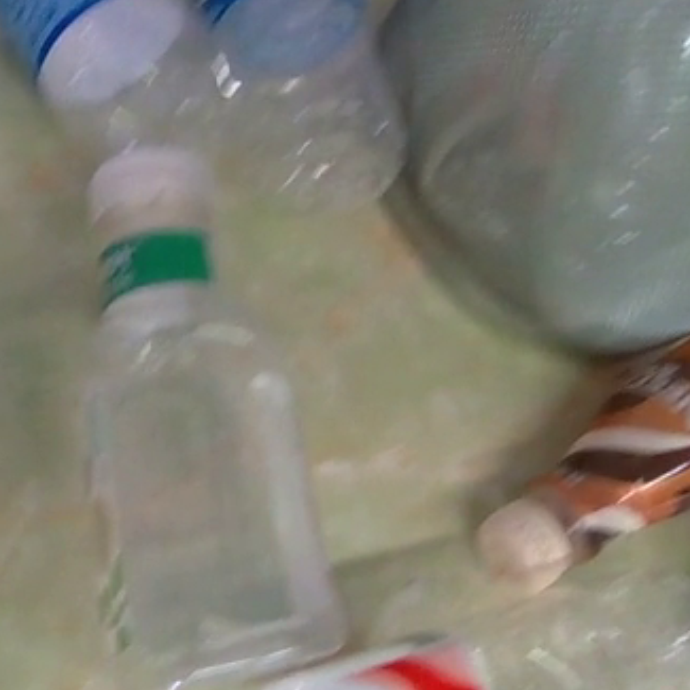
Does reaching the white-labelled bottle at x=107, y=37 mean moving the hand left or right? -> Left.
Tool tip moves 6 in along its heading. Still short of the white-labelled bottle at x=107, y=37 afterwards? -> Yes.
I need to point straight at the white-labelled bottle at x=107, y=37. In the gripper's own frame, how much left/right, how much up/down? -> 3.4 in to the left; 0.9 in up.
